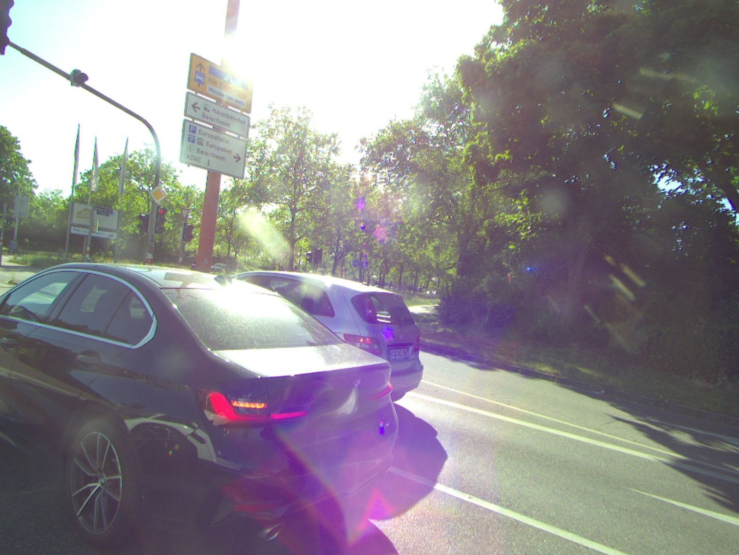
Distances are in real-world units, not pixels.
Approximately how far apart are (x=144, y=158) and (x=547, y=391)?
133 ft

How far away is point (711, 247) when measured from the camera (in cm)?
1404

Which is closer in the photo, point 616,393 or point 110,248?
point 616,393

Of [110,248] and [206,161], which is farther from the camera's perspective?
[110,248]

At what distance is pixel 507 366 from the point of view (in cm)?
1161

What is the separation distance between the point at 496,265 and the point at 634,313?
1057 cm

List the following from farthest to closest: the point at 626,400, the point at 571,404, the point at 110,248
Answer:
the point at 110,248, the point at 626,400, the point at 571,404

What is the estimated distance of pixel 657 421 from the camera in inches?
305

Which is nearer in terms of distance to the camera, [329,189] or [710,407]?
[710,407]

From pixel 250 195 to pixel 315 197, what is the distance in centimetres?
740

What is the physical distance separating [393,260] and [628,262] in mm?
15815

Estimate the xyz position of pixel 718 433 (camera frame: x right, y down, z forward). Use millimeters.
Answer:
(5787, 2477, 7532)

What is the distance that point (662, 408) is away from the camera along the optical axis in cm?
904

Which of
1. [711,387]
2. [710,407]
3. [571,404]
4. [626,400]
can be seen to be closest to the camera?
[571,404]

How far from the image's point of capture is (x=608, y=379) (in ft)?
35.1

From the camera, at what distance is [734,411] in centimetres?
867

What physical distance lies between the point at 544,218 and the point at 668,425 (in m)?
7.52

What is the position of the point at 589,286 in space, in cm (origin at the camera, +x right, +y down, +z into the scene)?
(765, 30, 1595)

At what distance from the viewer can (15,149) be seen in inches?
2193

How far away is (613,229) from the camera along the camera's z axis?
11156 mm

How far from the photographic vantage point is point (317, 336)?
122 inches

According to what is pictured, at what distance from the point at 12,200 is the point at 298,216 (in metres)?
36.9

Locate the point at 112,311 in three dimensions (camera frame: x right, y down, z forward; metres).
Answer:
(-1.54, 0.19, 2.72)
